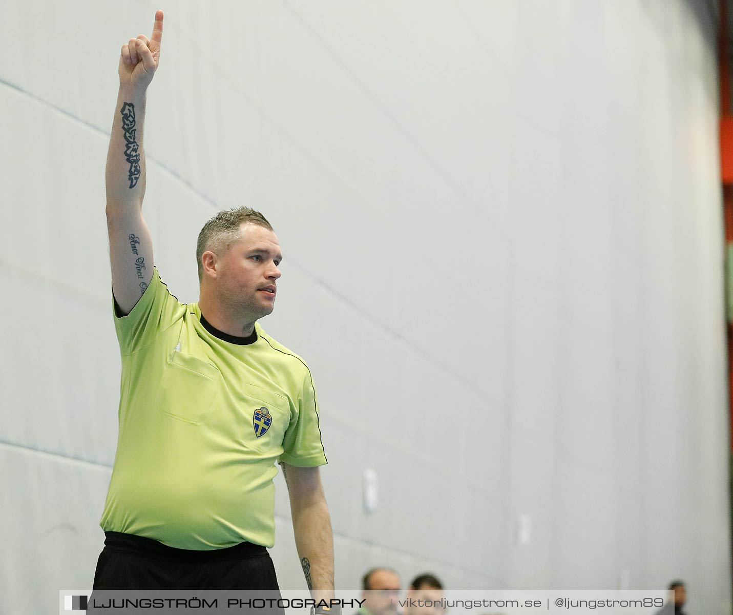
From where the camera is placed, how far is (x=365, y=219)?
34.2 feet

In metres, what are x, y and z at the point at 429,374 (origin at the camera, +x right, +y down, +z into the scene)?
(0.41, 0.44, 12.16)

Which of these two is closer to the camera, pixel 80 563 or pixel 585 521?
pixel 80 563

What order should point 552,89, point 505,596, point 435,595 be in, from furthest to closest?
point 552,89, point 505,596, point 435,595

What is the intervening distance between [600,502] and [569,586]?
2.38m

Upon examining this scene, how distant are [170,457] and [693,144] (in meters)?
26.4

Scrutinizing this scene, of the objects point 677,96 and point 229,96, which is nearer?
point 229,96

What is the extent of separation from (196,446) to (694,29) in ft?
90.5

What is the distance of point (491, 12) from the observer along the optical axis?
14453 mm

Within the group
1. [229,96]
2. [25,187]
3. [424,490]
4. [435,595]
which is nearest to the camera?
[25,187]

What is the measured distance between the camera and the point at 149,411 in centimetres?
396

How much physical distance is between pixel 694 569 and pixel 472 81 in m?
14.8

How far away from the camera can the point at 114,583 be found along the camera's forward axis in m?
3.77

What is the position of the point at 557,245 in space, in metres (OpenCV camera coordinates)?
(1.76, -0.57, 17.23)

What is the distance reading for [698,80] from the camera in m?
30.9

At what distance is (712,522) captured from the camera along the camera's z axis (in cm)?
2894

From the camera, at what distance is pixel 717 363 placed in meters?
30.7

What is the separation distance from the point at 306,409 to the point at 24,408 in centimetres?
136

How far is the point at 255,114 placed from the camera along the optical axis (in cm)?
823

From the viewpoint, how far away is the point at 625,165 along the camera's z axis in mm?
22297

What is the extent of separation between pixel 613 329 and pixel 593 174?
80.9 inches

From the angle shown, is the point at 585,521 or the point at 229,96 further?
the point at 585,521

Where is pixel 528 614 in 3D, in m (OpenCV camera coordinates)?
(1.34, 2.54, 15.46)
